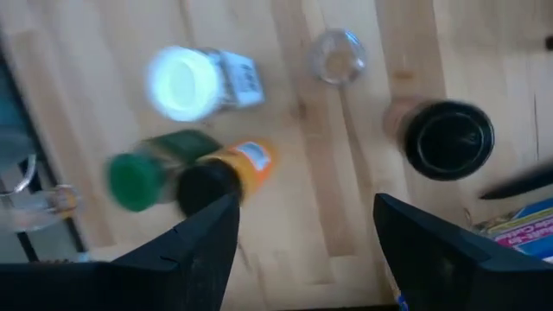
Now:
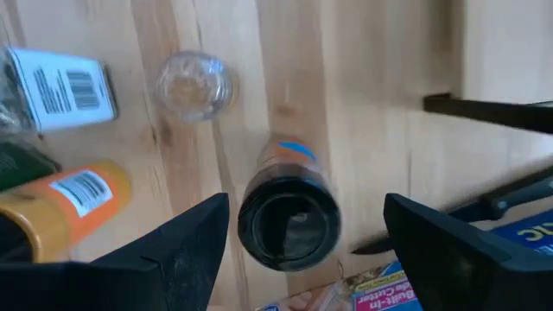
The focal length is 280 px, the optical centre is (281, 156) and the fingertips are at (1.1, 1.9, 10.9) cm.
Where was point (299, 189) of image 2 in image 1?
[455, 109]
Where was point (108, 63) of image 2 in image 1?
[256, 60]
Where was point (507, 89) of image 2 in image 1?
out of view
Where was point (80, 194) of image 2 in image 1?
[254, 156]
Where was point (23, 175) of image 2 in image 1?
[206, 149]
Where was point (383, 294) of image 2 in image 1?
[521, 231]
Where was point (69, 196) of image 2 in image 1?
[248, 156]
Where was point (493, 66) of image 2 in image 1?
out of view
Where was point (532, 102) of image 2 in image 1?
out of view
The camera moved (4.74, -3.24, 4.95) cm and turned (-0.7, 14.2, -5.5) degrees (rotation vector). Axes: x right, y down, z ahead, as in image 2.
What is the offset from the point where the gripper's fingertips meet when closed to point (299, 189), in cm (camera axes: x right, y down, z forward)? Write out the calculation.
In image 1: (455, 109)
Lens distortion: small
With the camera's turn undone = (455, 109) rotated by (0.7, -14.2, 5.5) degrees = (374, 123)
Parallax in x = 374 - 299 = 75 px
Pixels from centre = 374 - 281 = 93 px
Depth = (focal length · move right - pixels from centre · move ahead) / parallax = (280 · 4.74 - 93 · 4.95) / 75 = (1327.2 - 460.35) / 75 = 866.85 / 75 = 11.6 cm
Right of the camera = (x - centre x) · depth / focal length = (299 - 281) · 11.6 / 280 = 0.7 cm
Down from the camera = (y - centre y) · depth / focal length = (189 - 156) · 11.6 / 280 = 1.4 cm
From the fingertips = (right, down, depth) - fingertips = (0.7, 1.4, 11.6) - (1.1, 1.9, 10.9) = (-0.4, -0.5, 0.7) cm
Would closing now pinch that exact spot? maybe
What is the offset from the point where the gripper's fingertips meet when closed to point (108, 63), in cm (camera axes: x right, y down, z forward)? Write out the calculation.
In image 1: (256, 60)
Lens distortion: small
With the camera's turn undone = (256, 60) rotated by (0.7, -14.2, 5.5) degrees = (193, 46)
Parallax in x = 193 - 108 = 85 px
Pixels from centre = 193 - 281 = -88 px
Depth = (focal length · move right - pixels from centre · move ahead) / parallax = (280 · 4.74 - (-88) · 4.95) / 85 = (1327.2 - (-435.6)) / 85 = 1762.8 / 85 = 20.7 cm
Right of the camera ≈ -12.9 cm
Down from the camera ≈ -7.0 cm
From the fingertips = (right, down, depth) - fingertips = (-12.9, -7.0, 20.7) - (1.1, 1.9, 10.9) = (-14.0, -8.9, 9.8) cm
Would closing now pinch that exact spot? no
